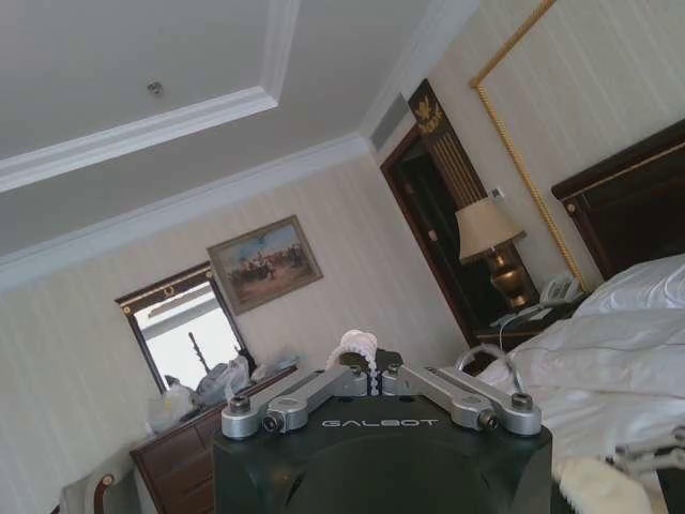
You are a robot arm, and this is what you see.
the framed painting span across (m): 0.82
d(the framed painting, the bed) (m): 2.76
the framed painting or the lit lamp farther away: framed painting
